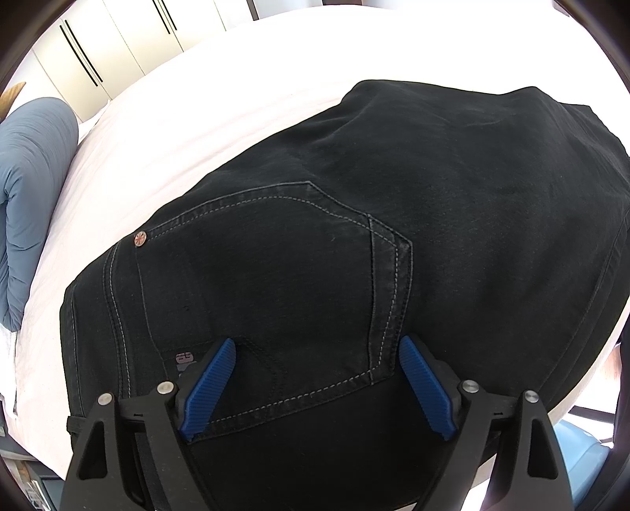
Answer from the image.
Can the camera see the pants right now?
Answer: yes
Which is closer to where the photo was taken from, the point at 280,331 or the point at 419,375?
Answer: The point at 419,375 sits closer.
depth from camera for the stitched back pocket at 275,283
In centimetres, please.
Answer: About 15.2 cm from the camera.
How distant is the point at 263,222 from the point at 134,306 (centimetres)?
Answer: Estimated: 12.9 cm.
